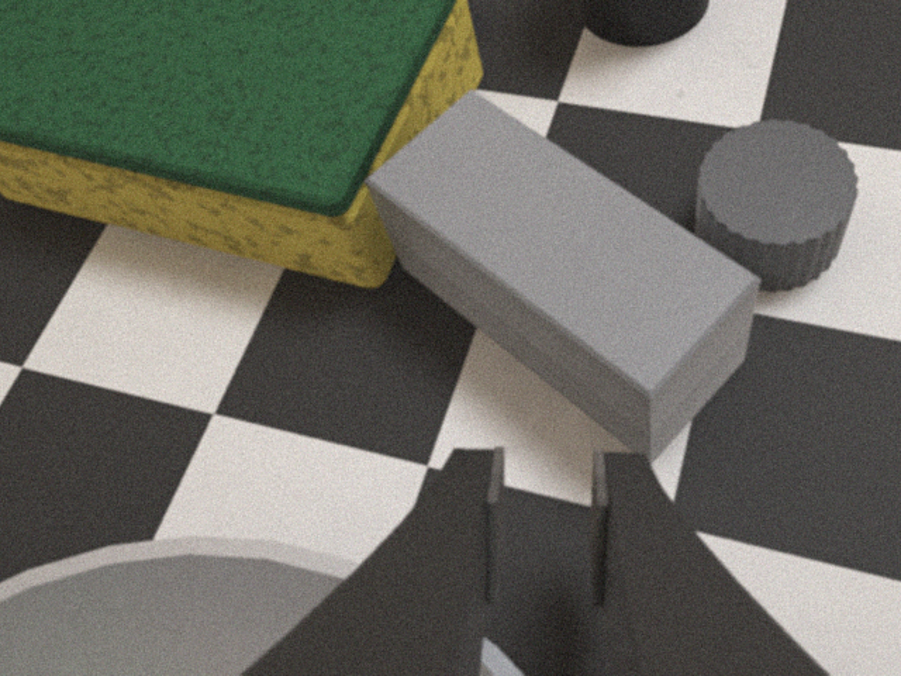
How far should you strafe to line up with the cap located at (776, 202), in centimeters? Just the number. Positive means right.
4.5
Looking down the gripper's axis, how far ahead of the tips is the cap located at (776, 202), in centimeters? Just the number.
5.1
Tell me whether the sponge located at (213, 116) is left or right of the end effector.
left
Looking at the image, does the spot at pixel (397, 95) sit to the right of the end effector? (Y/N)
N
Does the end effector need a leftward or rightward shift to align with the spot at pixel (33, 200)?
left
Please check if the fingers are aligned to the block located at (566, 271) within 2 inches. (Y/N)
Y
